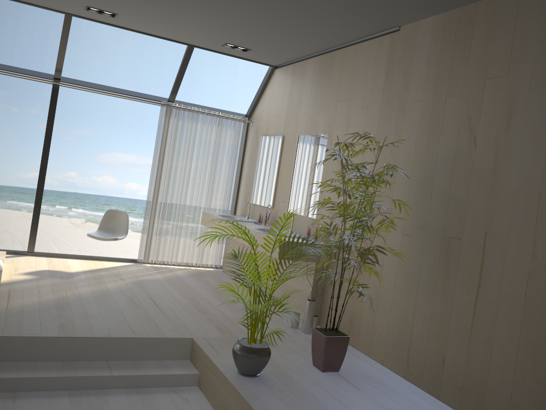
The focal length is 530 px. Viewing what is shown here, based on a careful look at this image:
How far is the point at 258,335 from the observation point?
4510 mm

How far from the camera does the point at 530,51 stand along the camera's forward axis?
3239 mm

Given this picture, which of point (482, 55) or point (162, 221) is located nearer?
point (482, 55)

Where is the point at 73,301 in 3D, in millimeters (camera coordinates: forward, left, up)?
(4732, 1736, -835)

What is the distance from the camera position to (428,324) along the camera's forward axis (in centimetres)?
379

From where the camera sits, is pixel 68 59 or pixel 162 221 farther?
pixel 68 59

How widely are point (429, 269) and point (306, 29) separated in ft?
8.33

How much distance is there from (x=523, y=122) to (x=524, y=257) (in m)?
0.82

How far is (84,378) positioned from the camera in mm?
3619

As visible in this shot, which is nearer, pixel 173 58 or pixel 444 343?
pixel 444 343

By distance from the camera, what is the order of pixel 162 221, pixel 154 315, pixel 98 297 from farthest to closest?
pixel 162 221 > pixel 98 297 > pixel 154 315

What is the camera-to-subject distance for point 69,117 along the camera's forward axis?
1597 centimetres

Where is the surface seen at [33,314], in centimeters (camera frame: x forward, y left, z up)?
(420, 184, -84)

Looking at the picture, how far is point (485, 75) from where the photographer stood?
3.55 metres

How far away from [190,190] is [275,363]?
3.60 metres

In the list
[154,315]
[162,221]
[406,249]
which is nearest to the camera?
[406,249]

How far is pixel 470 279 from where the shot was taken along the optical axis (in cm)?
349

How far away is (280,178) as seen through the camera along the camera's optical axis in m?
6.26

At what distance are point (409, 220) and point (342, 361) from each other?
3.83ft

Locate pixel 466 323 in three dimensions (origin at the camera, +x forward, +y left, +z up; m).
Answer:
(3.48, -1.26, -0.77)

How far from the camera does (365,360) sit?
168 inches

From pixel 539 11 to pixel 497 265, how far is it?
158cm

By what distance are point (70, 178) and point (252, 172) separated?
10.8m
